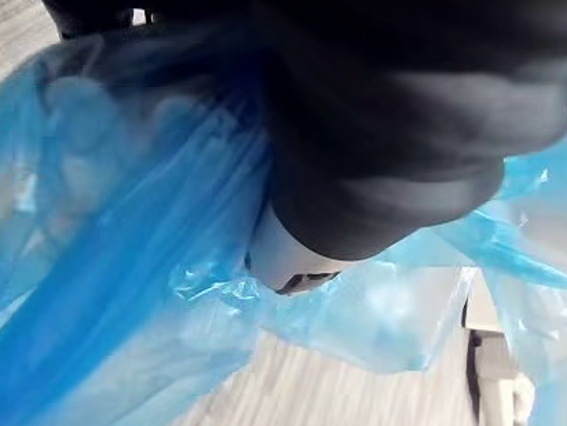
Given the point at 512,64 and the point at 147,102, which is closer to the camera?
the point at 512,64

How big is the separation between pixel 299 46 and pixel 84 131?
0.071m

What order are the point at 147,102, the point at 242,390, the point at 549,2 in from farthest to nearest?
the point at 242,390 > the point at 147,102 > the point at 549,2

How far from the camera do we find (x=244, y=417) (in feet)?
3.345

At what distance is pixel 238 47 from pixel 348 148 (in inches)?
1.67

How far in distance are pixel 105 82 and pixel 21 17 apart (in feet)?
2.223

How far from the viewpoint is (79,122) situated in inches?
4.19

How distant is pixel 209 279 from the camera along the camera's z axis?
11.8 centimetres

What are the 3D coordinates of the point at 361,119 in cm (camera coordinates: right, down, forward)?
(1.1, -1.4, 6.0)

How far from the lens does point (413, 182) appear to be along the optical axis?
0.069 meters

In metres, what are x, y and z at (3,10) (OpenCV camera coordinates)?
(-0.406, -0.293, 0.603)

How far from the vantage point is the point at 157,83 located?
100 millimetres

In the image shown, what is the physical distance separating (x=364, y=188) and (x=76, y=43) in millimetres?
78

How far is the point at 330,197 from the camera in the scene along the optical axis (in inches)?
3.14

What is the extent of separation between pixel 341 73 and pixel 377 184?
0.067 ft

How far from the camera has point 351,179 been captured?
7.1 centimetres

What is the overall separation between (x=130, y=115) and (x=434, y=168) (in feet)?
0.249

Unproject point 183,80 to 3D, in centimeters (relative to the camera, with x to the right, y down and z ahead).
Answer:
(-2.4, -3.1, 9.9)

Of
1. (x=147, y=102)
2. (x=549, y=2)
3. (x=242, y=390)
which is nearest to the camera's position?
(x=549, y=2)

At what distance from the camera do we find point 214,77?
0.098 metres

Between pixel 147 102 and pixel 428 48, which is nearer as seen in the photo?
pixel 428 48

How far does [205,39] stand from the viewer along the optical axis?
3.61 inches
